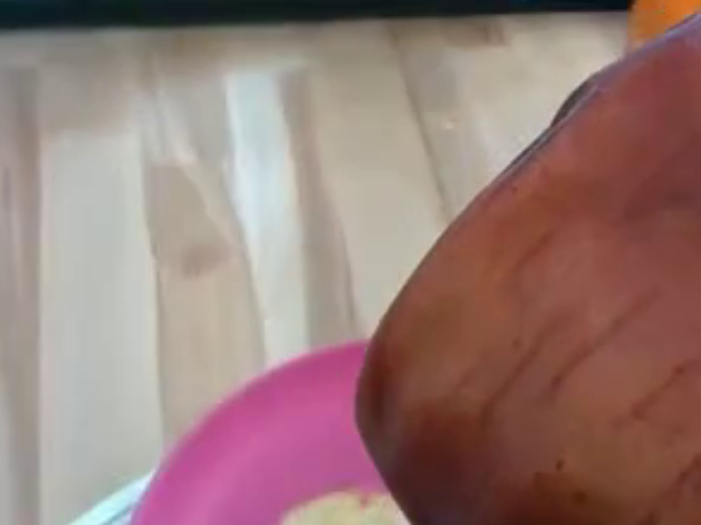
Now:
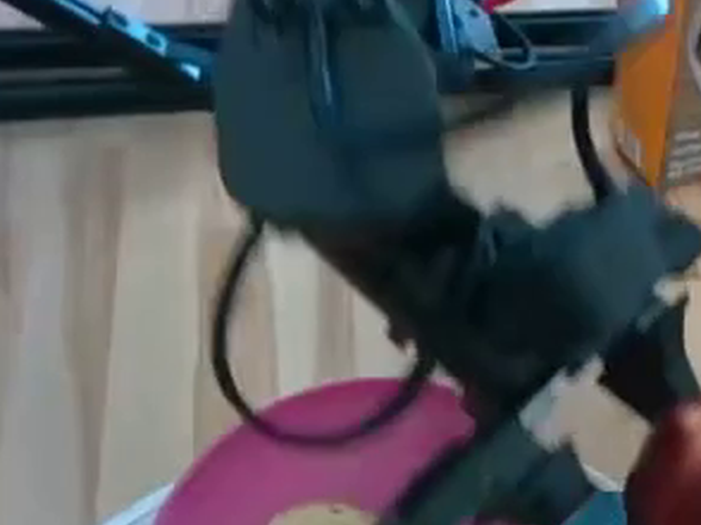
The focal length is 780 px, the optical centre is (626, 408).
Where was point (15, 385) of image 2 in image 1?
out of view
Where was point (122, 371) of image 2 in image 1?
[60, 342]
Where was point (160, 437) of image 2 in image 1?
[119, 423]
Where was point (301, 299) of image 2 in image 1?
[282, 239]
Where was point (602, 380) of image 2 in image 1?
out of view
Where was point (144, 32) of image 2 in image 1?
out of view
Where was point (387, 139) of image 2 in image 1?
moved
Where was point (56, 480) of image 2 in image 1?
out of view
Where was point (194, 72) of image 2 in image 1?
out of view
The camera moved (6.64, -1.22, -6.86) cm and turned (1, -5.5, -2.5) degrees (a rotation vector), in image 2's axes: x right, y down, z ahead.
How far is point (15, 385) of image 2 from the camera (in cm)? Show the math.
In image 1: out of view, so can't triangulate
Depth by eye ≈ 41.0 cm
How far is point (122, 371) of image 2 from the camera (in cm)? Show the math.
In image 1: (60, 342)
Lens distortion: too large to triangulate
Depth by eye ≈ 42.3 cm
